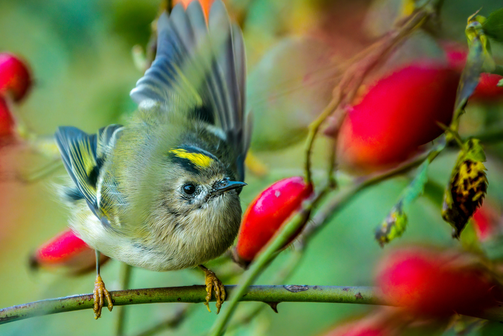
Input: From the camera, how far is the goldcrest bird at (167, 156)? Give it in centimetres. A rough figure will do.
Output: 20cm
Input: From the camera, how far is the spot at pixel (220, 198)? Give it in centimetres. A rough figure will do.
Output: 20cm
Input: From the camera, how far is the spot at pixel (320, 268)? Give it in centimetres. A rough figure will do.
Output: 23cm
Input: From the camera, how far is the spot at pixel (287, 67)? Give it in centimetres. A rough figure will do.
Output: 20cm
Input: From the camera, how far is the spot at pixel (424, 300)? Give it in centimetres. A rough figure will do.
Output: 15cm
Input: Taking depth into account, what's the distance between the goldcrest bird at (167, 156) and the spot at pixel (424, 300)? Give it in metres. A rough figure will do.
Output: 0.08m
